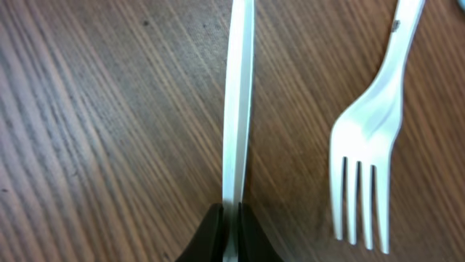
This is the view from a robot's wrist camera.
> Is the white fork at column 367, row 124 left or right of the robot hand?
right
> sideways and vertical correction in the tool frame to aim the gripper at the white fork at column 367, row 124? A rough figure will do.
right: 6 cm, up: 3 cm
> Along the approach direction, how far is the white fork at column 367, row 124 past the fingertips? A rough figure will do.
2 cm
